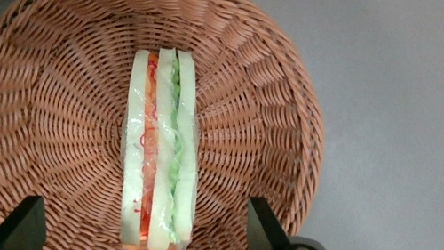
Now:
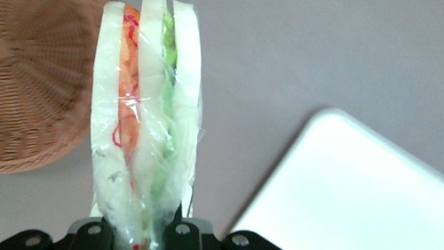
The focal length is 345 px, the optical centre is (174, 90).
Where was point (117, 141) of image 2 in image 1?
moved
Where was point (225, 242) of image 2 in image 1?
on the gripper
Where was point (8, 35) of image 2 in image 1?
hidden
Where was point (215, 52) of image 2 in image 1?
[394, 242]
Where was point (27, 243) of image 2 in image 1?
on the gripper
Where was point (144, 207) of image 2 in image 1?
moved
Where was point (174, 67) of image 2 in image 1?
moved
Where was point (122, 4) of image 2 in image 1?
moved
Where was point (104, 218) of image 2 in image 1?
on the gripper
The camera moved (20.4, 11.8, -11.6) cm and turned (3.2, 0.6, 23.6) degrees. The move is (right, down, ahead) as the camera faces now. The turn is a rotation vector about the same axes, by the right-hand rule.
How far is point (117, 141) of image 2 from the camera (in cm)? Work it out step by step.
Match in image 1: it moved, so can't triangulate
Depth ≈ 12.5 cm
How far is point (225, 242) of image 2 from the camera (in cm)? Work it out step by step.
Match in image 1: it moves with the camera, so can't triangulate
Depth ≈ 10.9 cm
